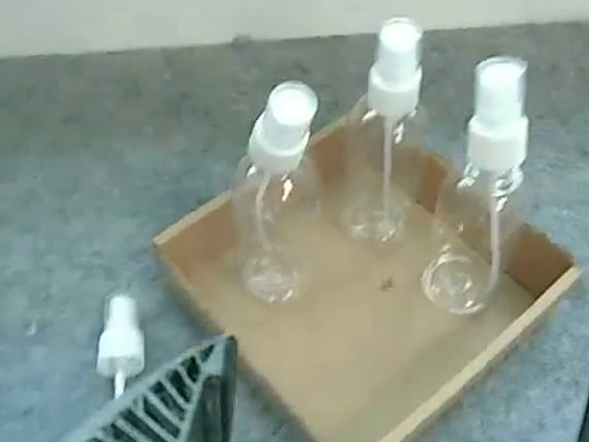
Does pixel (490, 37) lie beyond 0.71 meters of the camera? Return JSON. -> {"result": false}
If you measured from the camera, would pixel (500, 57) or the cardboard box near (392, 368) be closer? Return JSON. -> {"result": "cardboard box near (392, 368)"}
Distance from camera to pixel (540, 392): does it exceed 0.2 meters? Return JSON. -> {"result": true}
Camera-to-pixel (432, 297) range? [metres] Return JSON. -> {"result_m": 0.362}
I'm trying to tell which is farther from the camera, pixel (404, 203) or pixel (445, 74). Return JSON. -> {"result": "pixel (445, 74)"}
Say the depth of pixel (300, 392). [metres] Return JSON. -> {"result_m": 0.333}
